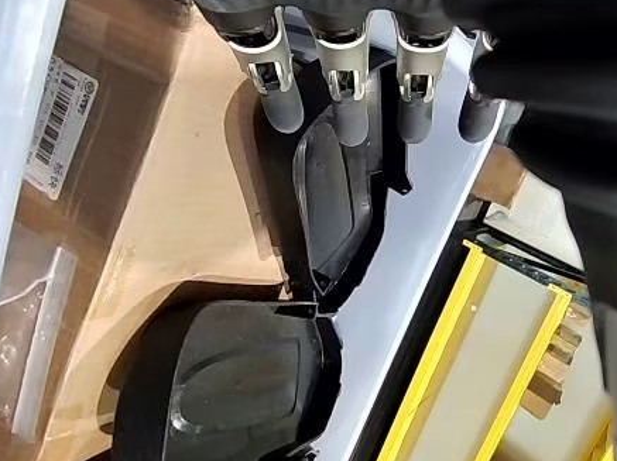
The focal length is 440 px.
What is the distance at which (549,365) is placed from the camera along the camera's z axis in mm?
1317

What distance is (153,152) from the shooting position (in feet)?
0.83

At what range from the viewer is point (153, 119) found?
0.811 ft

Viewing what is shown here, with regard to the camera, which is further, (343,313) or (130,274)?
(343,313)

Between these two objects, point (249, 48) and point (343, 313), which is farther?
point (343, 313)

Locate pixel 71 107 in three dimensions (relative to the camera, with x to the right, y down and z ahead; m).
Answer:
(-0.133, -0.070, 0.273)

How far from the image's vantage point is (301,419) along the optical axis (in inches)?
18.36

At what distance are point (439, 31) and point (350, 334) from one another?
432 millimetres

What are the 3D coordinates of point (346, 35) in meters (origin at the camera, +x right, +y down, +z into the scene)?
(0.011, -0.054, 0.122)

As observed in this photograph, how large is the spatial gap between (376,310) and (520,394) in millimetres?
1064

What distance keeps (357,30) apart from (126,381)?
0.25m

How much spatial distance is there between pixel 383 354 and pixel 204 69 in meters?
0.37

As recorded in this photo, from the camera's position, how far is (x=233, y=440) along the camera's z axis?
37.8 cm

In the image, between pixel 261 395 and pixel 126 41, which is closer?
pixel 126 41

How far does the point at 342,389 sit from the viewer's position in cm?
51.8

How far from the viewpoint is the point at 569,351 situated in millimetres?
1282

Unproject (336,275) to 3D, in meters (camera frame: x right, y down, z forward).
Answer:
(0.032, 0.049, 0.488)

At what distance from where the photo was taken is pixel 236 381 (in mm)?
381

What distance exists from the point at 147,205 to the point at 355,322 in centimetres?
30.8

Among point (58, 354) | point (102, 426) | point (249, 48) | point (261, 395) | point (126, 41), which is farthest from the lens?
point (261, 395)

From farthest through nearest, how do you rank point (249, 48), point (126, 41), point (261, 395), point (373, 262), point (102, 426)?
point (373, 262) → point (261, 395) → point (102, 426) → point (126, 41) → point (249, 48)

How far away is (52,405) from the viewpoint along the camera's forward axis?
0.919ft
